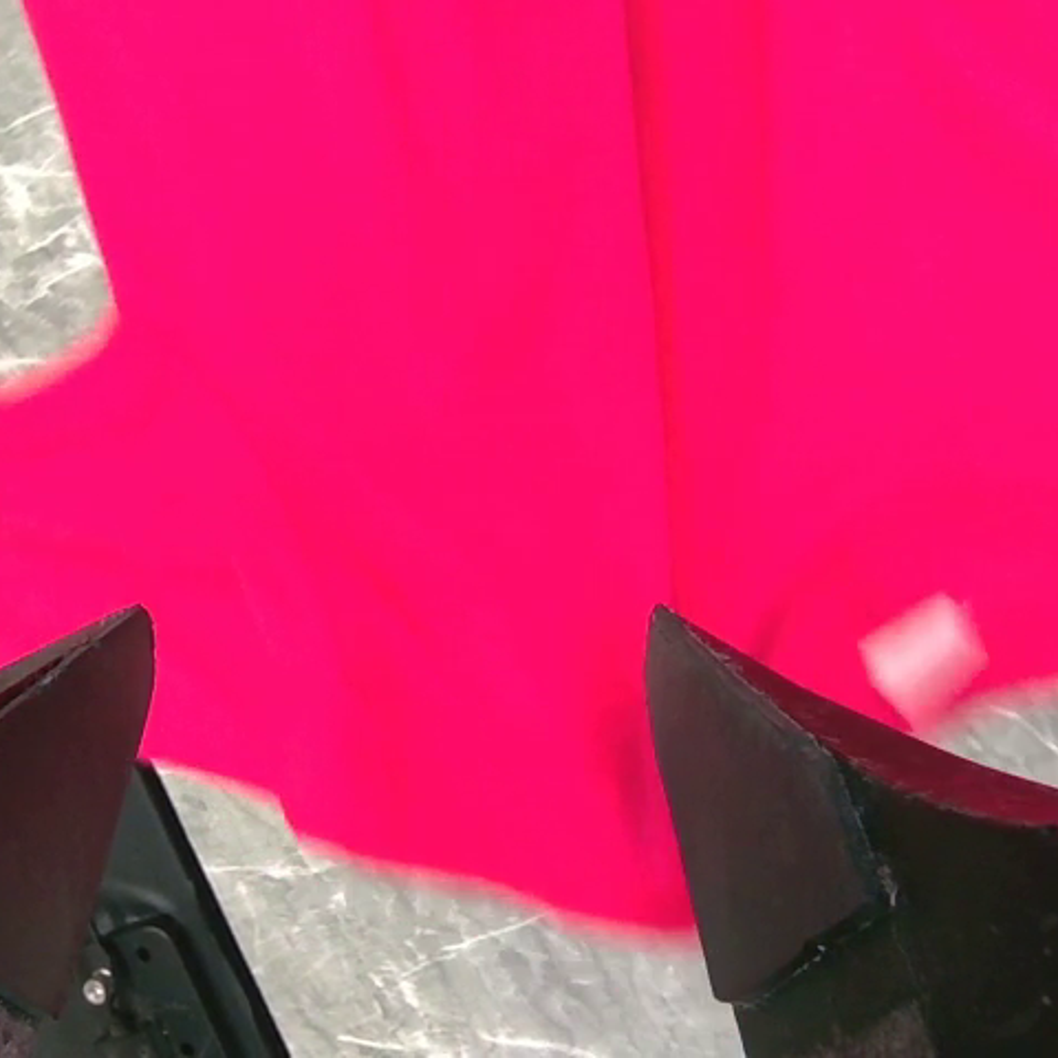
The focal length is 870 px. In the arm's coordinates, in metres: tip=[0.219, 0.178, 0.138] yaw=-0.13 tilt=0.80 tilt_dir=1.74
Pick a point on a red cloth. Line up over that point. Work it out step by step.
Red cloth: at (543, 318)
Where the gripper would land: (526, 539)
Error right in the image ≈ 0.005 m
Error up in the image ≈ 0.064 m
Image right, in the arm's axes = (cos(yaw), sin(yaw)) = (cos(-0.13), sin(-0.13)) = (0.992, -0.130)
Image up, in the arm's axes = (-sin(yaw), cos(yaw)) = (0.130, 0.992)
Move = error right · image right + error up · image up = 0.005 · (0.992, -0.130) + 0.064 · (0.130, 0.992) = (0.013, 0.063) m
Target = tip + move = (0.219, 0.178) + (0.013, 0.063) = (0.232, 0.241) m
Length of the move = √(0.013² + 0.063²) = 0.064 m
Already lined up (within 0.02 m)? 0.064 ≥ 0.02, so no
